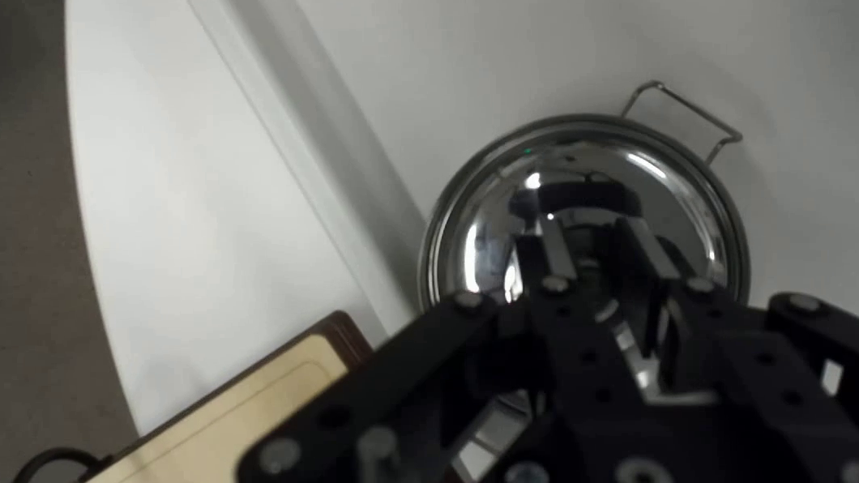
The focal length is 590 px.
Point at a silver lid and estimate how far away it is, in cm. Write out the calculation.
Position in the image: (635, 176)
Edge pixels: (434, 212), (733, 206)
Size in the image = sqrt((733 - 434)**2 + (212 - 206)**2) = 299 px
Actual size ~ 9.3 cm
Depth = focal length * actual size / size in the image = 590 * 9.3 / 299 = 18.4 cm
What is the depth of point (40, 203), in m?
1.08
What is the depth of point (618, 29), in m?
0.21
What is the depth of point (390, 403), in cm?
9.1
